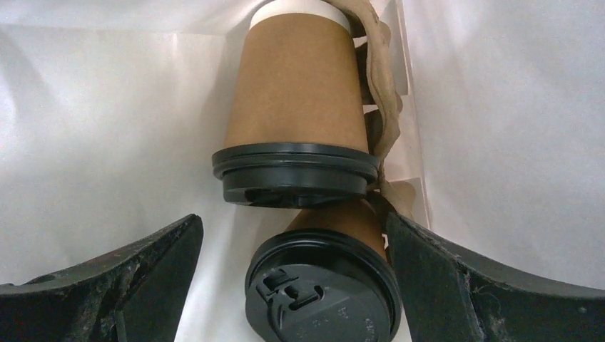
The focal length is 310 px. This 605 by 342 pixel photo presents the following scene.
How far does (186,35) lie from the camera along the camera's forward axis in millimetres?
217

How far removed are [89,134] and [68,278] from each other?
0.588ft

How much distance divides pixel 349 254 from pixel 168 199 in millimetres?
169

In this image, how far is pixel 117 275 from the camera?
0.078 metres

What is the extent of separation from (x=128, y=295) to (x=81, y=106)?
180 millimetres

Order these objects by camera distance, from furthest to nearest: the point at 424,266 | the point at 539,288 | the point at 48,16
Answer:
the point at 48,16 > the point at 424,266 > the point at 539,288

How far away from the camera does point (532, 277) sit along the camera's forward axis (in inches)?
3.00

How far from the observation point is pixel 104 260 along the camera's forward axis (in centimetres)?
8.8

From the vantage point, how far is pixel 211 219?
0.256m

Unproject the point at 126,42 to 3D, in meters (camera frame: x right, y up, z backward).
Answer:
(-0.119, 0.088, -0.206)

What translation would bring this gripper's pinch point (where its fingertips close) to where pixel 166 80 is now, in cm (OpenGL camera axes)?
(-9.4, 8.7, -7.1)

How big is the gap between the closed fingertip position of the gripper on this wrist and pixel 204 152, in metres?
0.123

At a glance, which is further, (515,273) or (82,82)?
(82,82)

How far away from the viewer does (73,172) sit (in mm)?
215

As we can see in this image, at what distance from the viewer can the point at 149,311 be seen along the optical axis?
9.4 centimetres

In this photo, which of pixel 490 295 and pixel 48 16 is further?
pixel 48 16

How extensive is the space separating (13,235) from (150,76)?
0.146 m

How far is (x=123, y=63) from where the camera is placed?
0.684ft

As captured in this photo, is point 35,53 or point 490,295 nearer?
point 490,295

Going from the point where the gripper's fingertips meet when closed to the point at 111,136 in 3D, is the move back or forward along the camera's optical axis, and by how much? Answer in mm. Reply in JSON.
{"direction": "forward", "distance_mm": 68}

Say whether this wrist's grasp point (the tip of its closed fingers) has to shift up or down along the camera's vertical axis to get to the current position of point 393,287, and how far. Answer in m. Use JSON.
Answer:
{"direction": "down", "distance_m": 0.028}

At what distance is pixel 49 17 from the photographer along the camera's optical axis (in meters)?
0.189

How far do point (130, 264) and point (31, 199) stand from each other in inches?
7.44

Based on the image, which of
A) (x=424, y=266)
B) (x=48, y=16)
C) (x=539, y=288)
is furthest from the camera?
(x=48, y=16)

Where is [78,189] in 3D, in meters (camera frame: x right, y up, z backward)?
(-0.161, -0.012, -0.219)

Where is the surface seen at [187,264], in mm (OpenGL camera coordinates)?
(-47, -37, -125)

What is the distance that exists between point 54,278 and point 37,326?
1.9 cm
